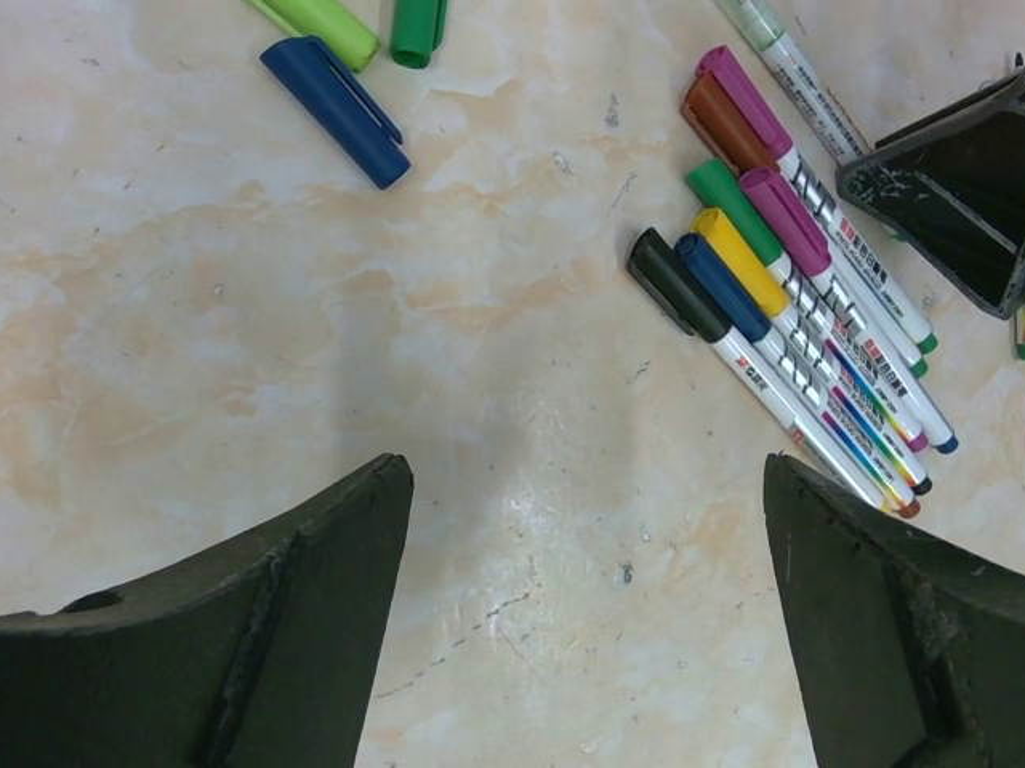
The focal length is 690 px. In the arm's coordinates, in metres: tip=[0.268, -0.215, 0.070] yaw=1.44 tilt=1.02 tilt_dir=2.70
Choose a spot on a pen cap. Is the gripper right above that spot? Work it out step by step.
Pen cap: at (301, 63)
Where the gripper would land: (499, 464)
Offset right in the image: about -0.058 m
Offset up in the image: about 0.098 m
Image right, in the arm's axes = (cos(yaw), sin(yaw)) = (cos(1.44), sin(1.44)) = (0.130, 0.991)
Image up, in the arm's axes = (-sin(yaw), cos(yaw)) = (-0.991, 0.130)
Move = offset right * image right + offset up * image up = -0.058 * (0.130, 0.991) + 0.098 * (-0.991, 0.130) = (-0.105, -0.045) m
New position = tip + move = (0.268, -0.215) + (-0.105, -0.045) = (0.163, -0.260) m
Length of the move = sqrt((-0.105)^2 + (-0.045)^2) = 0.114 m
Lined up (within 0.02 m)? 0.114 >= 0.02, so no
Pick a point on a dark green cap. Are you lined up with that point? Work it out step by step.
Dark green cap: at (420, 36)
Where the gripper would land: (499, 464)
Offset right in the image: about -0.029 m
Offset up in the image: about 0.113 m
Image right, in the arm's axes = (cos(yaw), sin(yaw)) = (cos(1.44), sin(1.44)) = (0.130, 0.991)
Image up, in the arm's axes = (-sin(yaw), cos(yaw)) = (-0.991, 0.130)
Move = offset right * image right + offset up * image up = -0.029 * (0.130, 0.991) + 0.113 * (-0.991, 0.130) = (-0.116, -0.014) m
New position = tip + move = (0.268, -0.215) + (-0.116, -0.014) = (0.152, -0.229) m
Length of the move = sqrt((-0.116)^2 + (-0.014)^2) = 0.117 m
Lined up (within 0.02 m)? 0.117 >= 0.02, so no
